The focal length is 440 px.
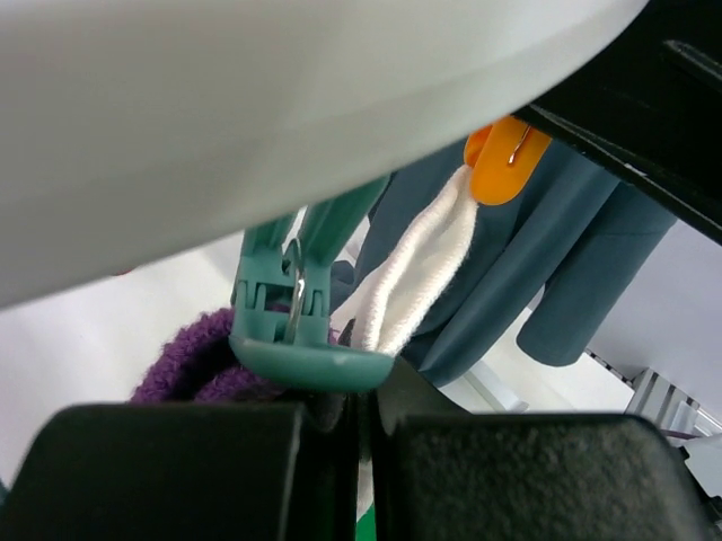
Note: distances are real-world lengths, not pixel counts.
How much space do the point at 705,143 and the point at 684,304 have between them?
69.7 centimetres

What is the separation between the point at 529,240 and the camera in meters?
0.434

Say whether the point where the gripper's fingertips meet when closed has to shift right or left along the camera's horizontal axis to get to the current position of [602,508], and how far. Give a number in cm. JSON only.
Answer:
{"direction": "right", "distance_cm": 1.8}

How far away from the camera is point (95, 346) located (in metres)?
0.515

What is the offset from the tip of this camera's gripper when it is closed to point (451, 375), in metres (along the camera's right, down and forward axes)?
(0.109, 0.113, 0.412)

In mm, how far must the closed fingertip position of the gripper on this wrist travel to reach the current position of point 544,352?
382

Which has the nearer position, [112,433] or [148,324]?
[112,433]

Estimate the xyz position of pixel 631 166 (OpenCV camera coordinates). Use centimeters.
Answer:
(6.0, -2.4, 9.9)

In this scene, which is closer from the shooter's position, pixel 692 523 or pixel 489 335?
pixel 692 523

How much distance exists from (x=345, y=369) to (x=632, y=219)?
0.388 meters

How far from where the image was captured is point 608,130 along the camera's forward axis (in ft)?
0.308

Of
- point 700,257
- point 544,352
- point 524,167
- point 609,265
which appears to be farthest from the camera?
point 700,257

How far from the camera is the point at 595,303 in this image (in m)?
0.434

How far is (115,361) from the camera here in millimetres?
509

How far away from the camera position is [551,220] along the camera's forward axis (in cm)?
41.6

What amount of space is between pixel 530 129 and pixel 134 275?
61.6 centimetres

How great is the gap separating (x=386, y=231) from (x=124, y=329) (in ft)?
1.130

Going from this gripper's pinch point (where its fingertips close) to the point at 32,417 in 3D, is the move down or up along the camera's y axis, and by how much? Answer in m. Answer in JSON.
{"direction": "down", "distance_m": 0.129}

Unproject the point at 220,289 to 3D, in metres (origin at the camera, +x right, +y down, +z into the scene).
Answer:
(-0.208, 0.023, 0.625)

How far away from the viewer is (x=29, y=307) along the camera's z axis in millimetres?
528

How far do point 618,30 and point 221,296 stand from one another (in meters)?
0.598

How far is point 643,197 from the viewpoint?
37.2 centimetres

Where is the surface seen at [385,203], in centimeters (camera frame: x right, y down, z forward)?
(1.9, -7.5, 48.0)

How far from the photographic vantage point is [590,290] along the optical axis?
43.1 cm

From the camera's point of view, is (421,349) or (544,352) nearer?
(544,352)

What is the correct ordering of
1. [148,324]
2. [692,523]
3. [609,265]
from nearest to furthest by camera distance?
1. [692,523]
2. [609,265]
3. [148,324]

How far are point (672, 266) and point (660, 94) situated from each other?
0.680 meters
